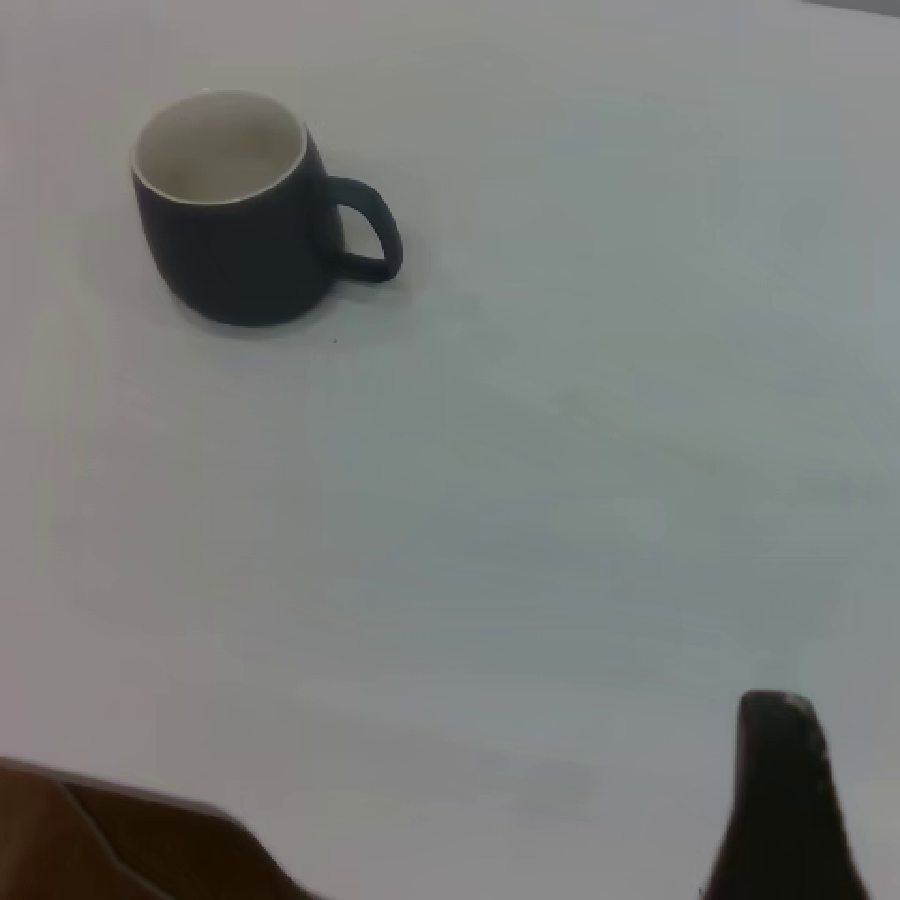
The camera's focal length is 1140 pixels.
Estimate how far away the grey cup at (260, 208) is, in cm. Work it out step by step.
Real size: about 11.4 cm
Edge pixels: (213, 93), (303, 313)
Size in the image = sqrt((303 - 213)^2 + (313 - 93)^2) = 238 px
Depth = focal length * real size / size in the image = 1140 * 11.4 / 238 = 54.6 cm
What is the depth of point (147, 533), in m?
0.527
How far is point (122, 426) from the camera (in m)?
0.559
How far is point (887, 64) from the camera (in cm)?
70.6
